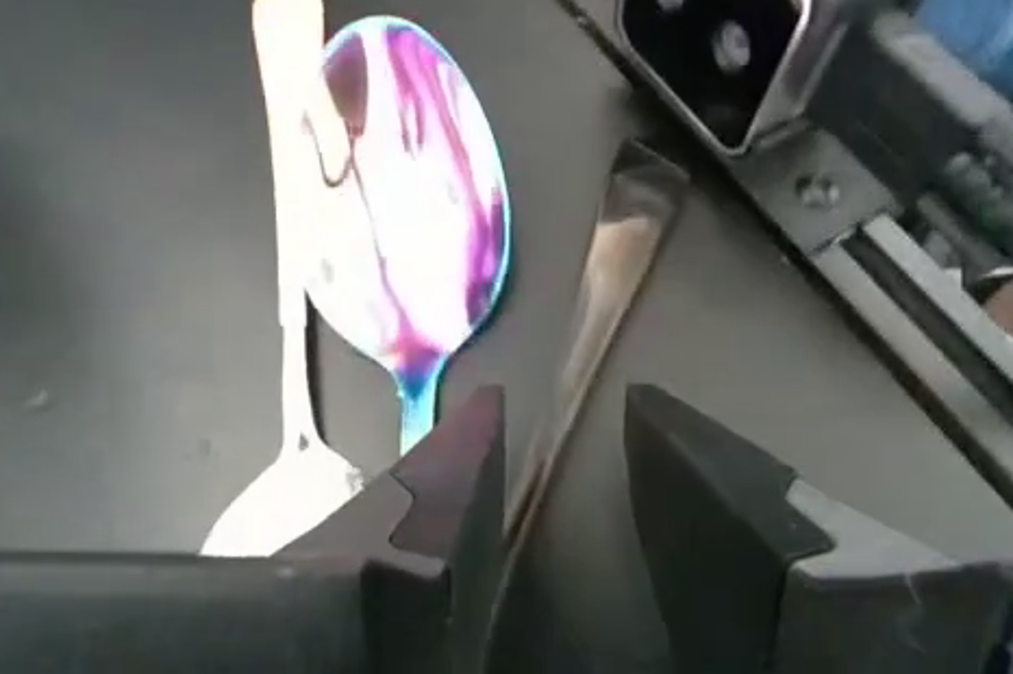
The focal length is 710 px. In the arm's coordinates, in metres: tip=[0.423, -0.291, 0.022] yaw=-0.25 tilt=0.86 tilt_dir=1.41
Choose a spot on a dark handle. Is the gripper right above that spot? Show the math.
Dark handle: pixel (594, 316)
Going straight down, the gripper lands at: (564, 450)
Error right in the image ≈ 0.007 m
Error up in the image ≈ 0.026 m
Image right, in the arm's axes = (cos(yaw), sin(yaw)) = (cos(-0.25), sin(-0.25)) = (0.969, -0.247)
Image up, in the arm's axes = (-sin(yaw), cos(yaw)) = (0.247, 0.969)
Move = error right × image right + error up × image up = 0.007 × (0.969, -0.247) + 0.026 × (0.247, 0.969) = (0.013, 0.023) m
New position = tip + move = (0.423, -0.291) + (0.013, 0.023) = (0.436, -0.268) m
Length of the move = √(0.013² + 0.023²) = 0.026 m
Lined up (within 0.02 m)? 0.026 ≥ 0.02, so no
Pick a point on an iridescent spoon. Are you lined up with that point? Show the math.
Iridescent spoon: pixel (424, 218)
Going straight down, the gripper lands at: (564, 450)
Error right in the image ≈ -0.025 m
Error up in the image ≈ 0.042 m
Image right, in the arm's axes = (cos(yaw), sin(yaw)) = (cos(-0.25), sin(-0.25)) = (0.969, -0.247)
Image up, in the arm's axes = (-sin(yaw), cos(yaw)) = (0.247, 0.969)
Move = error right × image right + error up × image up = -0.025 × (0.969, -0.247) + 0.042 × (0.247, 0.969) = (-0.014, 0.047) m
New position = tip + move = (0.423, -0.291) + (-0.014, 0.047) = (0.409, -0.244) m
Length of the move = √((-0.014)² + 0.047²) = 0.049 m
Lined up (within 0.02 m)? 0.049 ≥ 0.02, so no
